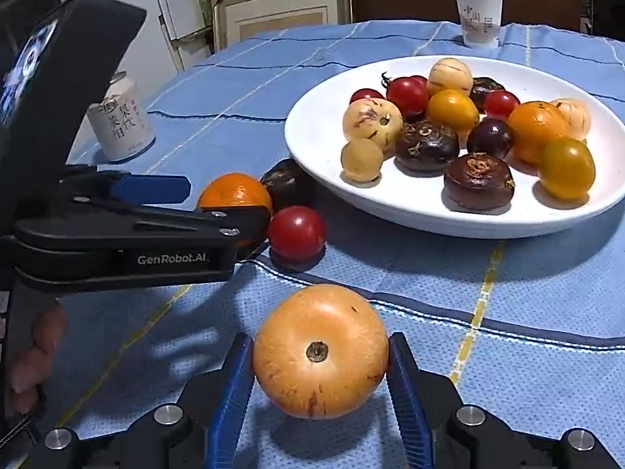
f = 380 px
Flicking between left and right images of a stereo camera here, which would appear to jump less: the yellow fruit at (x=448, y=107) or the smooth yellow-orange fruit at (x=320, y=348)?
the yellow fruit
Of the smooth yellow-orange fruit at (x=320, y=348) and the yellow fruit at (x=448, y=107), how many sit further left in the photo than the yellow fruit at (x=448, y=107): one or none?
one
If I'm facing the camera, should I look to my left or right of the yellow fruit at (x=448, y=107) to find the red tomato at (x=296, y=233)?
right
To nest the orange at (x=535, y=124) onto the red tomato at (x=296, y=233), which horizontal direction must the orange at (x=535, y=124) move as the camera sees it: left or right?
left
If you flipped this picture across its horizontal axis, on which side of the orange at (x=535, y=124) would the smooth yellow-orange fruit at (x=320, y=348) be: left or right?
left
